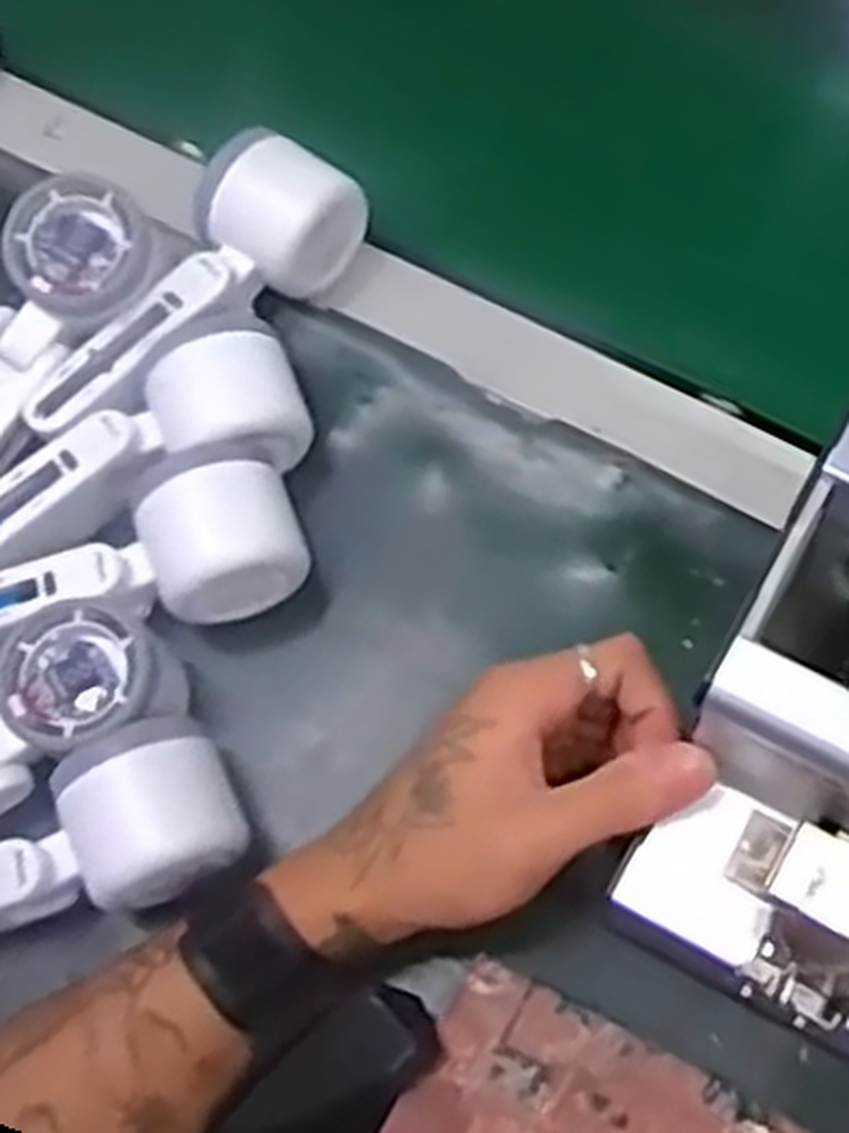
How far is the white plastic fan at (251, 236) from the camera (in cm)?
56.9
